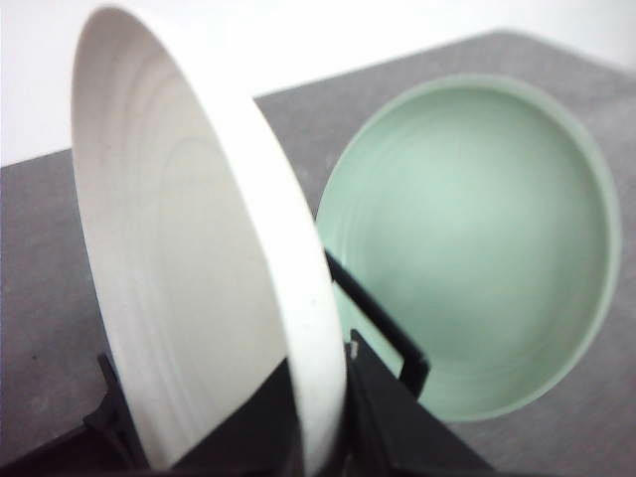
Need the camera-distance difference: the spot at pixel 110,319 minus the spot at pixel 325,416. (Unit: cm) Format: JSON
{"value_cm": 16.0}
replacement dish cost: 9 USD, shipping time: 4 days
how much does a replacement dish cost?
9 USD
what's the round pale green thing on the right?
a plate or shallow dish
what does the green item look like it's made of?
probably plastic or glazed ceramic
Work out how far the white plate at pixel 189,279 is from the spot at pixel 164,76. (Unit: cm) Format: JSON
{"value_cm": 8.9}
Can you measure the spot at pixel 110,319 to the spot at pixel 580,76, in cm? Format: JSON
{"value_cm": 77.8}
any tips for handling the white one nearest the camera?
Keep a steady grip on the rim and don't squeeze too hard.
